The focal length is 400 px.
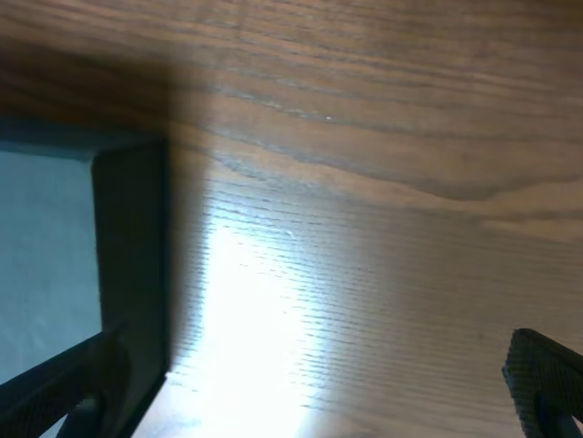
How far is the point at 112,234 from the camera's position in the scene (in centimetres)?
20.4

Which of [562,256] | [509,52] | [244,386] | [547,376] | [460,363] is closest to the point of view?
[547,376]

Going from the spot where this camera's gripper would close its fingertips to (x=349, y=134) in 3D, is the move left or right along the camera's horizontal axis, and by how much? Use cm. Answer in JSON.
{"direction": "right", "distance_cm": 3.0}

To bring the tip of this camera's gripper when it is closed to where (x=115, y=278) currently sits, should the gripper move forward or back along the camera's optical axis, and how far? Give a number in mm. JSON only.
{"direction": "forward", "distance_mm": 120}

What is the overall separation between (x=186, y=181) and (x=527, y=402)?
0.23m

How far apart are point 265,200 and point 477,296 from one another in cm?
15.8

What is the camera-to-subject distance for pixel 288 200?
0.26 meters

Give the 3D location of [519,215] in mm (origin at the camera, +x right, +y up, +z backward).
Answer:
(146, 2, -242)

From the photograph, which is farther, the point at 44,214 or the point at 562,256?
the point at 562,256

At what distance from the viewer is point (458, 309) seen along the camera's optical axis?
266mm

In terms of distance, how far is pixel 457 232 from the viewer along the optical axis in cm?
25.1

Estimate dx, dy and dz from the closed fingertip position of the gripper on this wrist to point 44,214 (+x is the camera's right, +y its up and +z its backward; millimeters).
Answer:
(-121, 36, -96)

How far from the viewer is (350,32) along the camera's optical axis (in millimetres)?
225

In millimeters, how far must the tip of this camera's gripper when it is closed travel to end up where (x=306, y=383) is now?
223

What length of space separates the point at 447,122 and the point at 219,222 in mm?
159

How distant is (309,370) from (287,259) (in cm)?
9.0

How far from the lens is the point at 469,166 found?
237 millimetres

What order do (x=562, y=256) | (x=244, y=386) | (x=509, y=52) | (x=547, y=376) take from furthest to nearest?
(x=244, y=386) → (x=562, y=256) → (x=509, y=52) → (x=547, y=376)

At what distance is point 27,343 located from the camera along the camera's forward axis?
8.40 inches

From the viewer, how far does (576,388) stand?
0.07 metres

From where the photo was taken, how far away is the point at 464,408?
0.29 metres

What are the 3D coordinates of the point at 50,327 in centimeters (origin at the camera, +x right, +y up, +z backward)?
(-12.4, -5.6, -20.9)

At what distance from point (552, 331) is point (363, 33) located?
23.5 centimetres

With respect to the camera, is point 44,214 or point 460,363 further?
point 460,363

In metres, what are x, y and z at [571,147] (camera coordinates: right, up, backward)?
(0.169, 0.043, -0.227)

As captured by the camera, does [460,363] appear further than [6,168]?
Yes

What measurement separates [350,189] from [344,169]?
0.01 m
